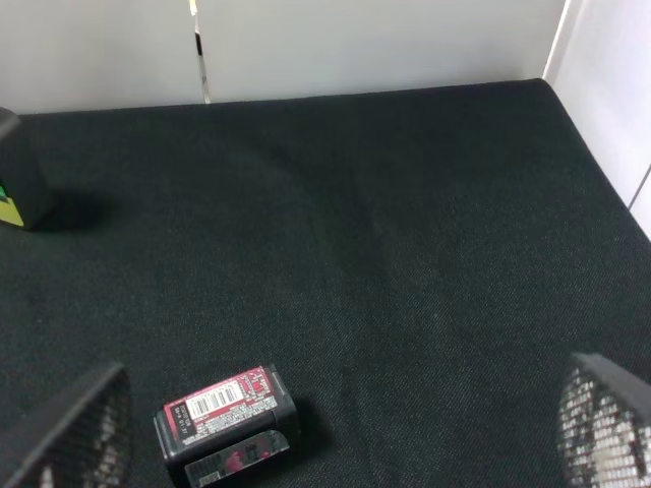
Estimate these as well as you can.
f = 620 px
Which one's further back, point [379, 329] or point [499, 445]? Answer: Point [379, 329]
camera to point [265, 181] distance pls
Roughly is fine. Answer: ~565 millimeters
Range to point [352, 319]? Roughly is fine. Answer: ~460 millimeters
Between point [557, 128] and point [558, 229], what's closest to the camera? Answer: Point [558, 229]
